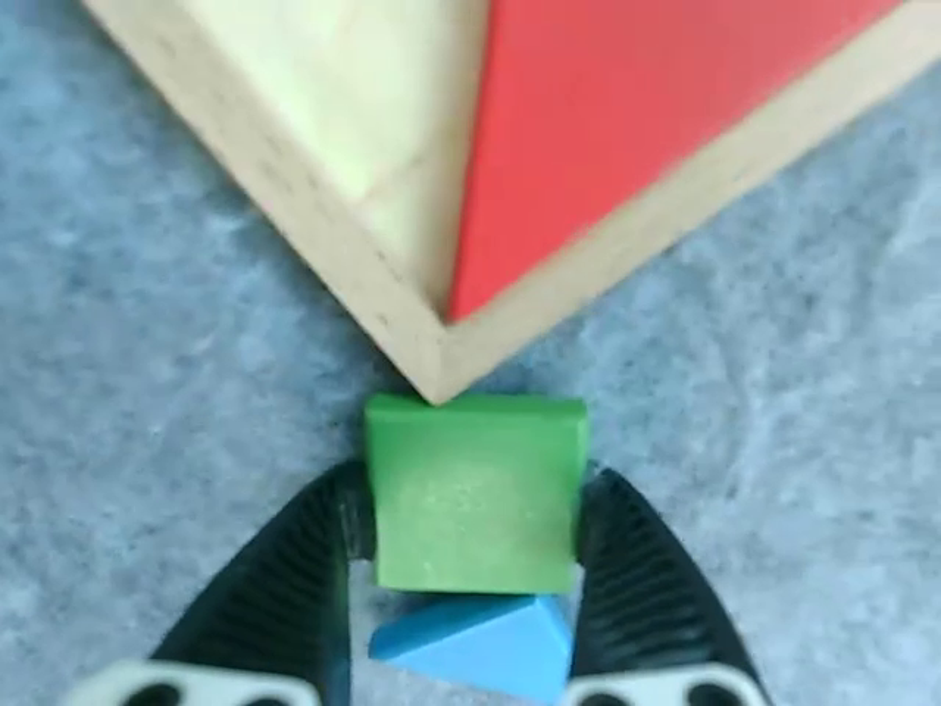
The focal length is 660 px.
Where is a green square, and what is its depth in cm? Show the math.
Position in the image: (475, 477)
Endpoints: (374, 494), (578, 494)
Apparent size = 578 - 374 = 204 px
Actual size ~ 3.2 cm
Distance from the camera = focal length * actual size / apparent size = 660 * 3.2 / 204 = 10.4 cm
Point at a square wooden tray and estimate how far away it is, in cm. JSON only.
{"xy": [331, 103], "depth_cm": 9.2}
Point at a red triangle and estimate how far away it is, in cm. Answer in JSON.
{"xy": [603, 91], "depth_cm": 8.5}
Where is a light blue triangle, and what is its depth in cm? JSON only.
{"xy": [494, 643], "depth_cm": 12.0}
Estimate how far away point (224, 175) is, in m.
0.10
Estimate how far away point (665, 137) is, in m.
0.09
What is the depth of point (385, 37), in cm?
8.9
